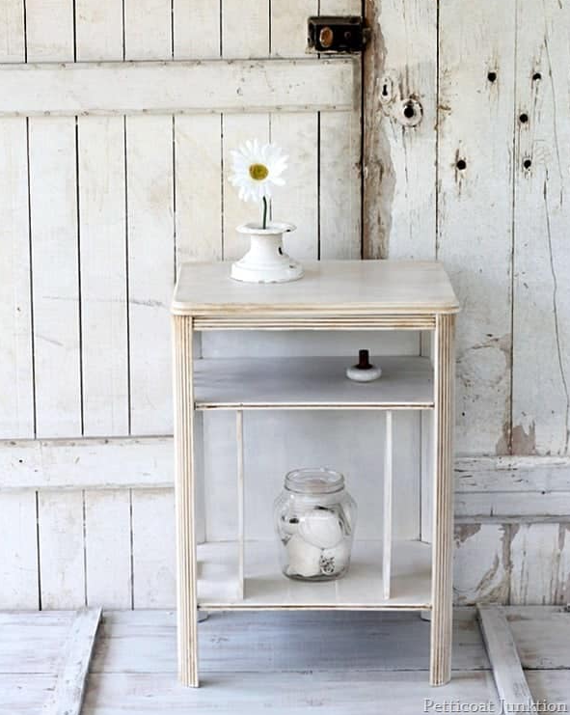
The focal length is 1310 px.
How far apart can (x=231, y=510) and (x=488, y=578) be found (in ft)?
2.02

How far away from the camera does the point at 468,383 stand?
2.96m

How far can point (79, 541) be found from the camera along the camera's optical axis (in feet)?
9.90

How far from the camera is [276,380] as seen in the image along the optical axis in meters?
2.69

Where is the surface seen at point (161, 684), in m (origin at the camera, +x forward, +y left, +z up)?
(2.67, 0.25, -0.67)

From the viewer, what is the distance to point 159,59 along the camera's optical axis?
2.82 meters

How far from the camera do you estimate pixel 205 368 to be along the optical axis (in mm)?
2803

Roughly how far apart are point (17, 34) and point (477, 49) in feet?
3.24

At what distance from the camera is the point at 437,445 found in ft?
8.32

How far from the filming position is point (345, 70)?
9.28 ft

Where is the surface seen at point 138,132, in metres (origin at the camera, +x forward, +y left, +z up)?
(2.86, 0.32, 0.49)

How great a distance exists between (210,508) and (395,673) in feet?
1.92

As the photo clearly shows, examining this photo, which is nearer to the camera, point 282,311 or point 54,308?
point 282,311

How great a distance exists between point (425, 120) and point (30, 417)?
1101 mm

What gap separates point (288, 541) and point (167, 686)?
381 mm

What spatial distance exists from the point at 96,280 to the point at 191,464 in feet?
1.88

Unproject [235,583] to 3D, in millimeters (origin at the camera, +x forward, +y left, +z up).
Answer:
(2686, 101, -462)

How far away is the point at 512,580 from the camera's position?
9.98 feet

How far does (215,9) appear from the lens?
111 inches
